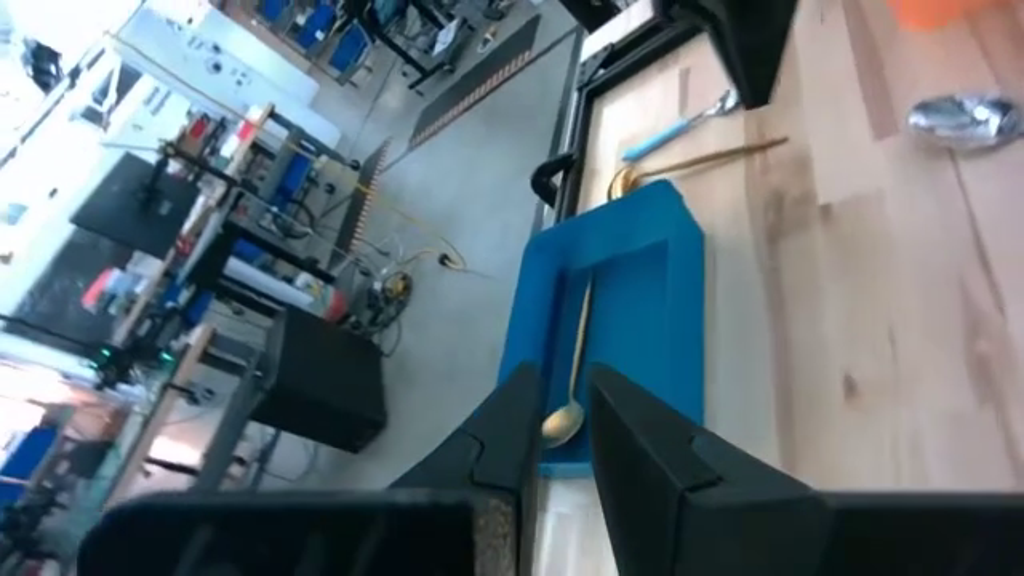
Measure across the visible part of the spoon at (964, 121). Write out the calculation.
True size: about 3.7 cm
Opposite edges: (964, 95), (964, 149)
Size in pixels = 149 - 95 = 54 px
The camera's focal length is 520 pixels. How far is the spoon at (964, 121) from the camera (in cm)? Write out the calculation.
Depth = focal length * true size / size in pixels = 520 * 3.7 / 54 = 35.6 cm
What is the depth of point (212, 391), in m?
3.427
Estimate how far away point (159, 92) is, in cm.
469.2
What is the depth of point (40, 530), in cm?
227.7
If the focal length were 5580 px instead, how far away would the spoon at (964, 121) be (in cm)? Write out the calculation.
Depth = focal length * true size / size in pixels = 5580 * 3.7 / 54 = 382.3 cm
